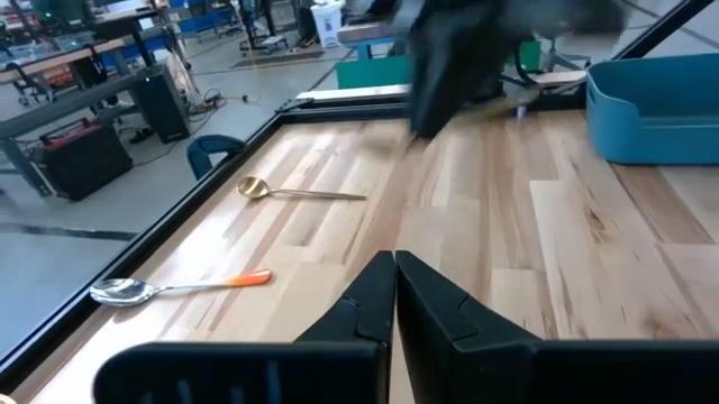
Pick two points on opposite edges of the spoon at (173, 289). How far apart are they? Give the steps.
Actual size ~ 16.0 cm
Opposite edges: (90, 294), (260, 284)
Size in the image = sqrt((260 - 90)**2 + (294 - 284)**2) = 170 px
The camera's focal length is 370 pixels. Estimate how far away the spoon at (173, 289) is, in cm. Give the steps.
Depth = focal length * actual size / size in the image = 370 * 16.0 / 170 = 34.8 cm
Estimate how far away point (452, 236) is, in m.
0.357
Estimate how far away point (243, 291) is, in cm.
34.0
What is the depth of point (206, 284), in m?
0.354
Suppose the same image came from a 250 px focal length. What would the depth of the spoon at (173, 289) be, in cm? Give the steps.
Depth = focal length * actual size / size in the image = 250 * 16.0 / 170 = 23.5 cm
